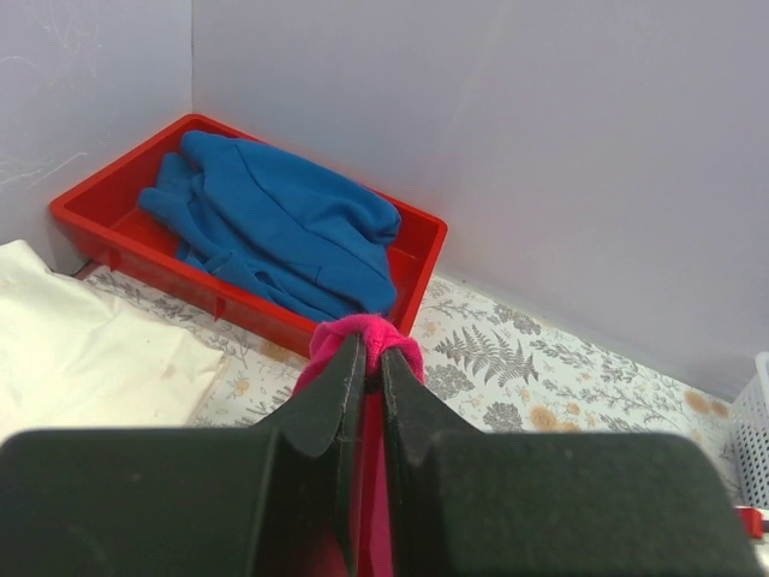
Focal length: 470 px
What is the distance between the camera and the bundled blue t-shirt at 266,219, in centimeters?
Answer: about 60.0 centimeters
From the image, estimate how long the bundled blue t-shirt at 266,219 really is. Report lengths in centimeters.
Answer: about 34.7 centimeters
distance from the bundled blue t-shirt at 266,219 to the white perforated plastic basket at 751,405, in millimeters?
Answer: about 719 millimeters
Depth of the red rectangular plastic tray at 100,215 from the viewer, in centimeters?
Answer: about 58.7 centimeters
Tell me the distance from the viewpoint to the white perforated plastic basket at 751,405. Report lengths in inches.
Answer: about 25.9 inches
